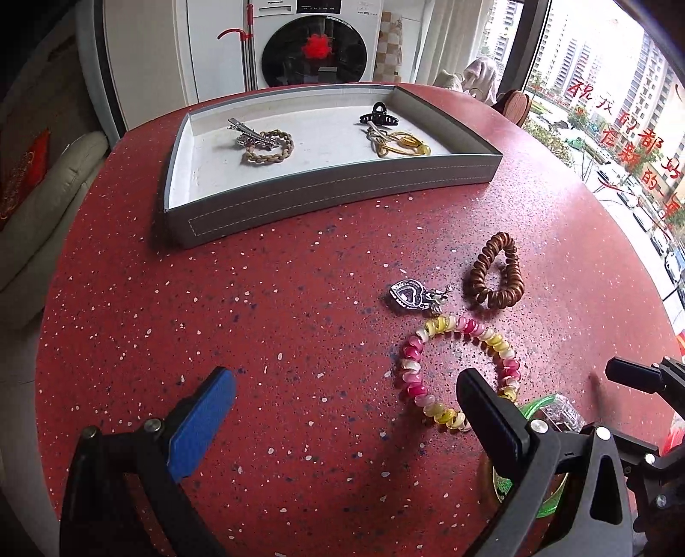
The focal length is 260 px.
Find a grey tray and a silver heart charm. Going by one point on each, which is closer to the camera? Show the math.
Grey tray: pixel (326, 193), depth ~ 17.0 cm
Silver heart charm: pixel (413, 296), depth ~ 14.6 cm
Comparison: 14.6 < 17.0
Closer to the camera: silver heart charm
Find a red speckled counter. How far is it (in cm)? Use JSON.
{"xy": [266, 309], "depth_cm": 14.1}
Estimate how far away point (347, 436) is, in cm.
11.0
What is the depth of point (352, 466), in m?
0.10
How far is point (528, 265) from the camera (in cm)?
17.6
